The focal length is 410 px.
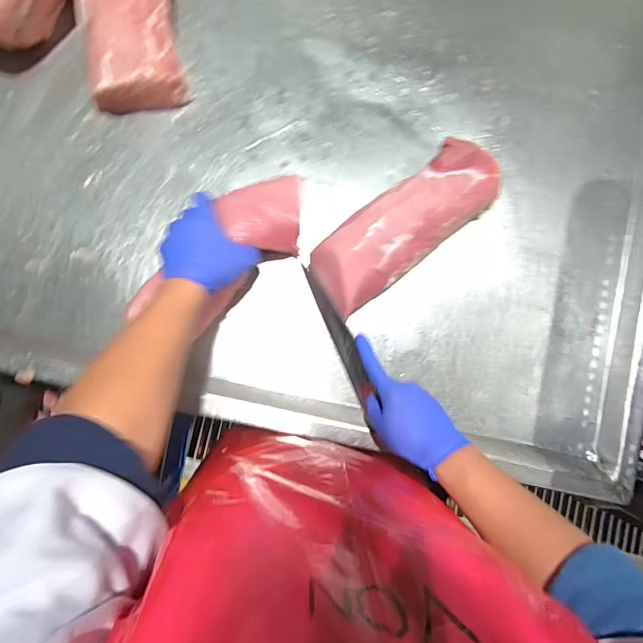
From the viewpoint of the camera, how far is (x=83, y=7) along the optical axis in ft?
1.850

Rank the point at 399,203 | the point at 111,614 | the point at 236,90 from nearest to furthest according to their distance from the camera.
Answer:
the point at 111,614, the point at 399,203, the point at 236,90

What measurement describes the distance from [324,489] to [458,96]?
0.575 meters

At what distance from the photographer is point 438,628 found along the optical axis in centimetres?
21.7

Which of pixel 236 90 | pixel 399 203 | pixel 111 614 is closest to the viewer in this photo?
pixel 111 614

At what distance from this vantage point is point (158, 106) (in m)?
0.580

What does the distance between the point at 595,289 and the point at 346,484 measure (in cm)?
47.9

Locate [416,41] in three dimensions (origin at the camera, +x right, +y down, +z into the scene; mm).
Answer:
(141, -416, 606)

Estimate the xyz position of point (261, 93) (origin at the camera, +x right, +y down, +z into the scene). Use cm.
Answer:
(-8.7, -33.0, 59.2)

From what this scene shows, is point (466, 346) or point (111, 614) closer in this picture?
point (111, 614)

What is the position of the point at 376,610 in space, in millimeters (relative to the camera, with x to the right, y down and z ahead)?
(29, 154, 217)

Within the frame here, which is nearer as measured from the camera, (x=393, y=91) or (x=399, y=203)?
(x=399, y=203)

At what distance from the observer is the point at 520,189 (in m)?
0.601

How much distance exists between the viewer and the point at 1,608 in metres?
0.210

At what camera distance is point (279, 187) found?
1.708 ft

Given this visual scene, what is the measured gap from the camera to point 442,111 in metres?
0.604

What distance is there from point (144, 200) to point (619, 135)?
2.285ft

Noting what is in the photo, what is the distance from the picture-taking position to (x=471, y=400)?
57.6 centimetres

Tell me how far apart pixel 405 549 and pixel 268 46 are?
0.650m

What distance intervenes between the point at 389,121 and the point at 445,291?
0.867 feet

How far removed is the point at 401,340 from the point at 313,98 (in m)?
0.376

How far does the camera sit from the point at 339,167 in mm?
592
